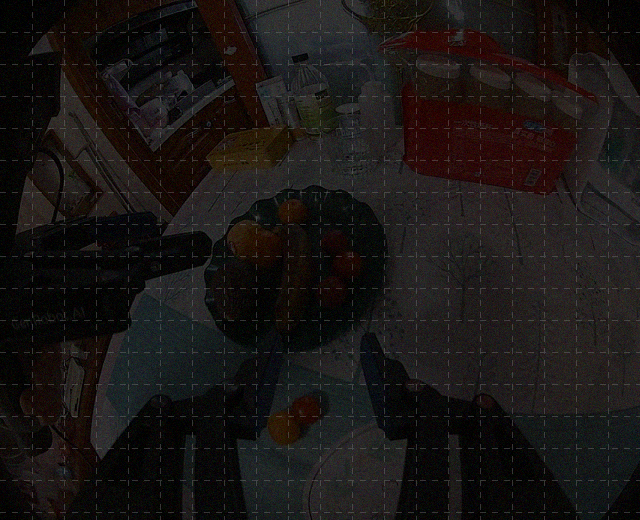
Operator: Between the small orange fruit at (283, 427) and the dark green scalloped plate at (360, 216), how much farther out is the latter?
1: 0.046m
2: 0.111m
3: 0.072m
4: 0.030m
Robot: 2
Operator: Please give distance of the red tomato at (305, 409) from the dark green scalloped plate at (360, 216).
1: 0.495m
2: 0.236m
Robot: 2
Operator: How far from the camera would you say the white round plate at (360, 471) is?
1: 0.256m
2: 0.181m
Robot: 2
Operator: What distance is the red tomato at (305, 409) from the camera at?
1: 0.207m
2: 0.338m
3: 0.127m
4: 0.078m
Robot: 1
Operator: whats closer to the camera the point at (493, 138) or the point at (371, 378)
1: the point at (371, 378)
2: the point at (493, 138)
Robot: 1
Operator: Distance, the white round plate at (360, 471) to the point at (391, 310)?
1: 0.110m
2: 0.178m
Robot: 2
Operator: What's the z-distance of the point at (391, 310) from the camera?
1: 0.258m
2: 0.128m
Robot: 1
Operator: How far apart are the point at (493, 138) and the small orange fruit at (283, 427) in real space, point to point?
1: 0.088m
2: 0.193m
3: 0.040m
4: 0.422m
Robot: 4
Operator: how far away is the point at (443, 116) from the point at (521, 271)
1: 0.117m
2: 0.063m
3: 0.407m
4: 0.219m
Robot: 4
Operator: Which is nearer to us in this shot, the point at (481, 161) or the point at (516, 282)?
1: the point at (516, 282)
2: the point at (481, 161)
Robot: 1
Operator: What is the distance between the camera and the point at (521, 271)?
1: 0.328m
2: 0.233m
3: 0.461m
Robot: 2
